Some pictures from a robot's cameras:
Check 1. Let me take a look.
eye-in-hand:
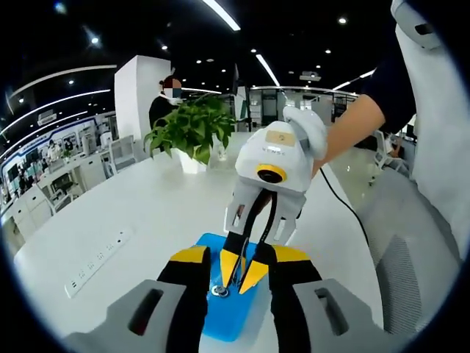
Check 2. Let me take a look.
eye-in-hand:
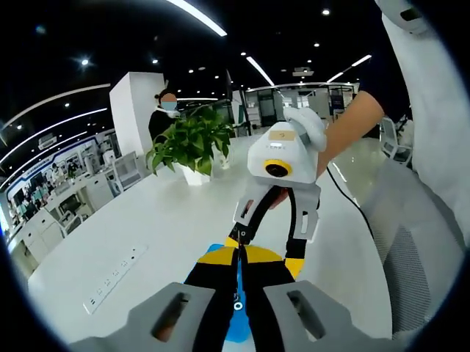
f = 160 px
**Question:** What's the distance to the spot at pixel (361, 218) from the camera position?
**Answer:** 30.2 cm

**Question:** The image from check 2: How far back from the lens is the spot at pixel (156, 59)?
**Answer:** 233.2 cm

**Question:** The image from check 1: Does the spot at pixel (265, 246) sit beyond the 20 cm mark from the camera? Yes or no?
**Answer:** no

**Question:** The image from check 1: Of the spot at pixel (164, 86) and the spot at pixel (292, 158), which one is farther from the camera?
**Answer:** the spot at pixel (164, 86)

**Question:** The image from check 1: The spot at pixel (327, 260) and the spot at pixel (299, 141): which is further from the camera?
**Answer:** the spot at pixel (327, 260)

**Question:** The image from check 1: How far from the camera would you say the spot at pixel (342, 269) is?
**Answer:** 20.4 cm

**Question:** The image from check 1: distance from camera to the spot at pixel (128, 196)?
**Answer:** 50.6 cm

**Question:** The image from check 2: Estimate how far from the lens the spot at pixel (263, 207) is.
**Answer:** 19.0 cm

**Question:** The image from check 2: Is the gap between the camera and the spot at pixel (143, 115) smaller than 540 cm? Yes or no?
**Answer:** yes

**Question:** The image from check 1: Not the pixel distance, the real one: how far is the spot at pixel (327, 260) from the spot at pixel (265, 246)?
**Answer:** 19.2 cm

